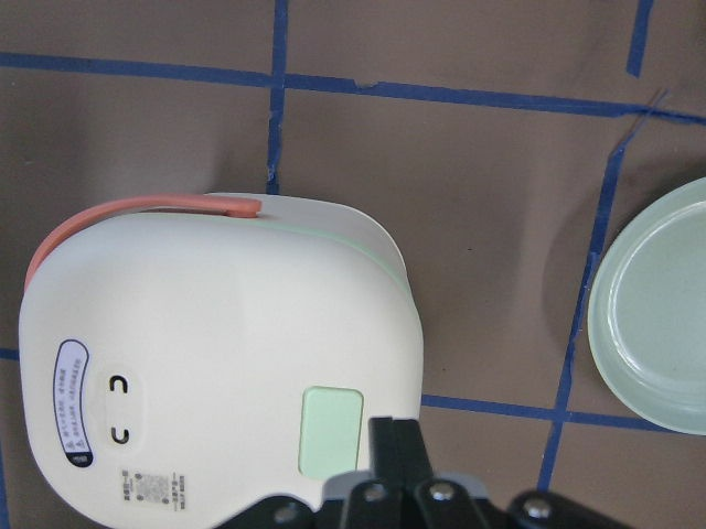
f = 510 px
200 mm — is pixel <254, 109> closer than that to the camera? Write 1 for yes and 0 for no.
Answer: 0
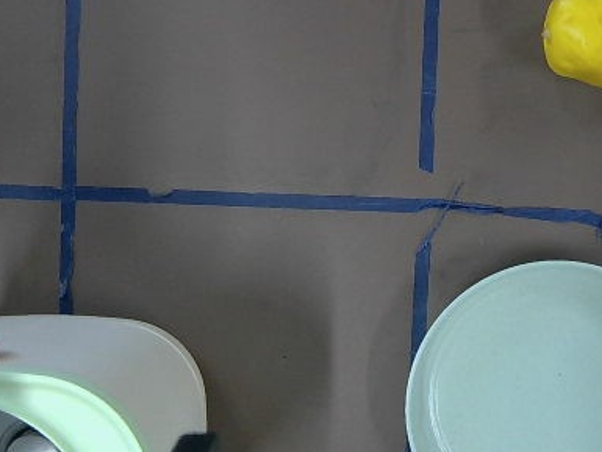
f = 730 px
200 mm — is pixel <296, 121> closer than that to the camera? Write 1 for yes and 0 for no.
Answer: 0
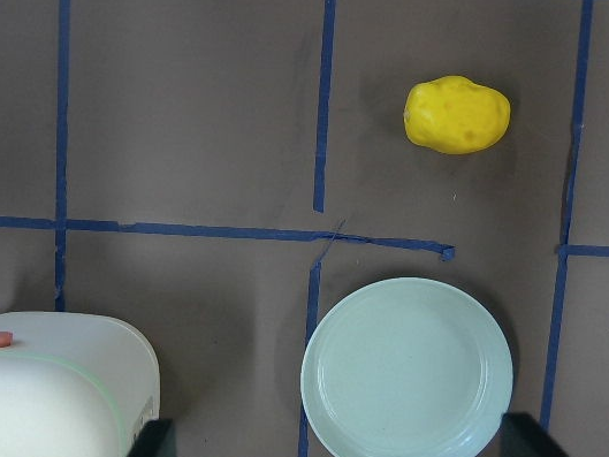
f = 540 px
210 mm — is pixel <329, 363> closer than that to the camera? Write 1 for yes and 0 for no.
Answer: 0
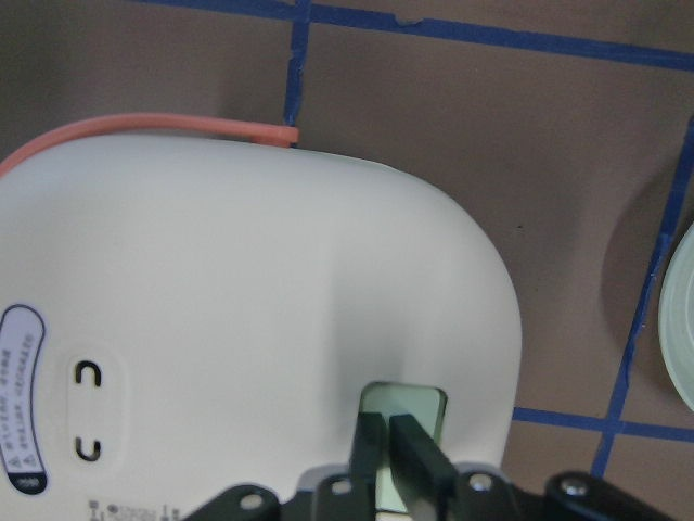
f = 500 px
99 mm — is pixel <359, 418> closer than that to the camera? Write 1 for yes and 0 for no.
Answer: 0
